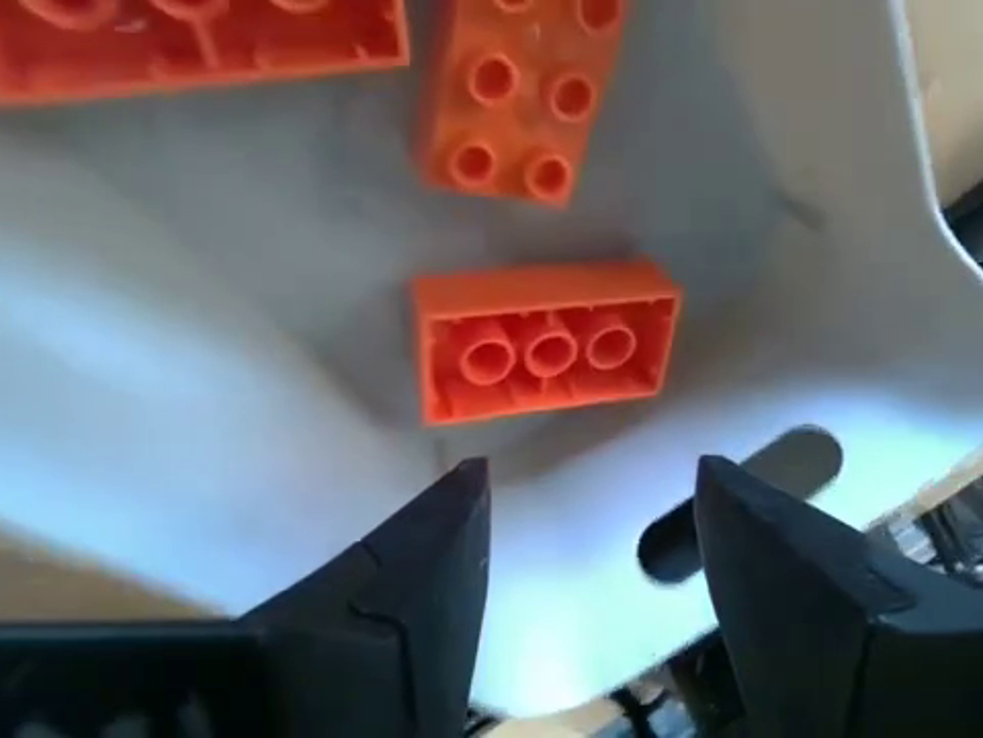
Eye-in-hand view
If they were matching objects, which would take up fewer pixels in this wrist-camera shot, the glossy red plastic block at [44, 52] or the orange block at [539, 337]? the orange block
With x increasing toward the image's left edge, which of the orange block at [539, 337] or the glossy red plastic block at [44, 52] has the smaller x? the orange block
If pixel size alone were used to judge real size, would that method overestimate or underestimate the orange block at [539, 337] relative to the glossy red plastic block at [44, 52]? underestimate
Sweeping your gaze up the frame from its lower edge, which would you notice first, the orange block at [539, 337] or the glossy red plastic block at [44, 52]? the orange block
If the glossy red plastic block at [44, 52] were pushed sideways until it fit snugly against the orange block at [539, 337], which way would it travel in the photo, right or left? right
